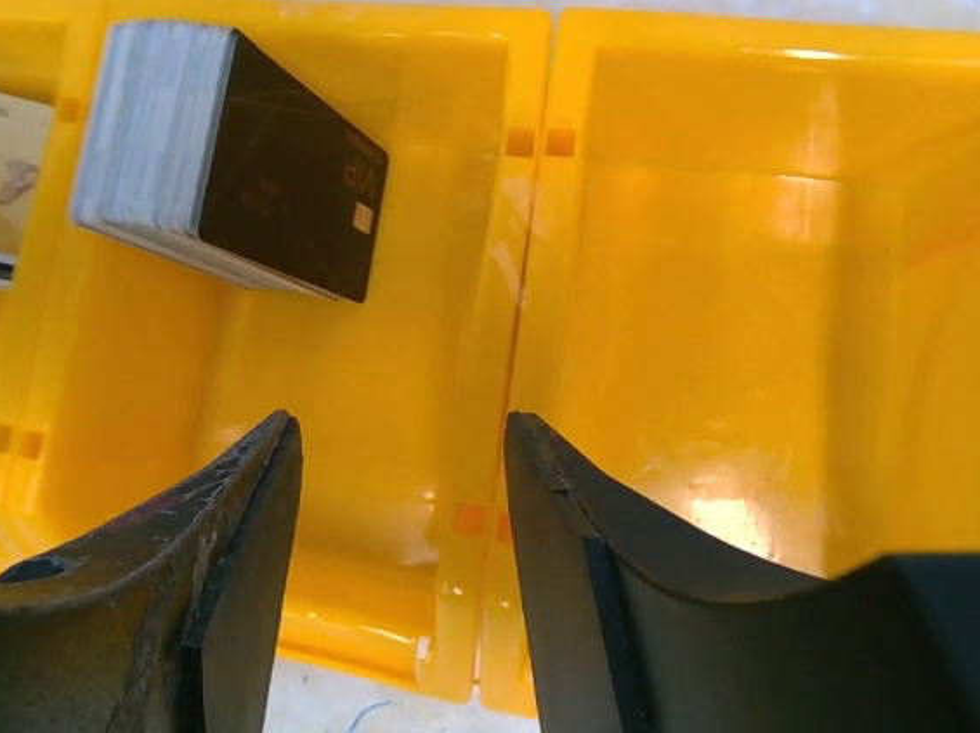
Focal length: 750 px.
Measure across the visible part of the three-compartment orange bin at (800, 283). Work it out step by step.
Physical size ≈ 17.7 cm
Edge pixels: (389, 681), (417, 8)
Size in the image = √((417 - 389)² + (681 - 8)²) = 674 px
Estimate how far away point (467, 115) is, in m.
0.222
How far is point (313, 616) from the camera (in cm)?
20.4
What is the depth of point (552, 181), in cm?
17.2
